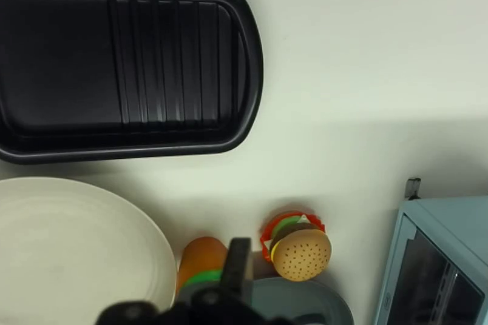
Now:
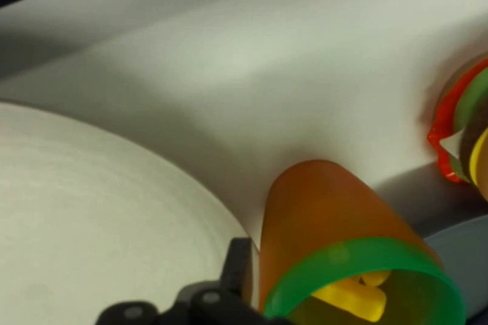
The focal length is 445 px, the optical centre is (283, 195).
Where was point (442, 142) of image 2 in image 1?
[264, 242]
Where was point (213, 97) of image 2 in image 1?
[176, 202]
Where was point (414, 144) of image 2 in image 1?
[255, 240]
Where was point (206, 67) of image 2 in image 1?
[177, 190]
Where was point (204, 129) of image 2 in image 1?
[167, 213]
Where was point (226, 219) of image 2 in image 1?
[166, 254]
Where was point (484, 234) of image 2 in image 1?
[280, 290]
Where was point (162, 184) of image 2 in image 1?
[142, 232]
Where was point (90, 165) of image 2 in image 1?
[114, 217]
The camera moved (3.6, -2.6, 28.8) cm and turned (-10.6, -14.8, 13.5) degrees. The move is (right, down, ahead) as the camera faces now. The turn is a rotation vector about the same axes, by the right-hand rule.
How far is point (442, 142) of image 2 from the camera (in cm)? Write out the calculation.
Same point in image 1: (264, 242)
Lens distortion: small
With the camera's turn undone = (264, 242) rotated by (10.6, 14.8, -13.5) degrees = (382, 149)
Shift in x = 382 − 442 = -60 px
Pixels from centre = 382 − 283 = 99 px
Depth = (focal length × move right − pixels from centre × move ahead) / shift = (445 × 3.6 − 99 × 28.8) / (-60) = (1602 − 2851.2) / (-60) = -1249.2 / (-60) = 20.8 cm
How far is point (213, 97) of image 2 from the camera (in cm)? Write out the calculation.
Same point in image 1: (176, 202)
Lens distortion: small
With the camera's turn undone = (176, 202) rotated by (10.6, 14.8, -13.5) degrees = (287, 131)
Shift in x = 287 − 213 = 74 px
Pixels from centre = 287 − 283 = 4 px
Depth = (focal length × move right − pixels from centre × move ahead) / shift = (445 × 3.6 − 4 × 28.8) / 74 = (1602 − 115.2) / 74 = 1486.8 / 74 = 20.1 cm
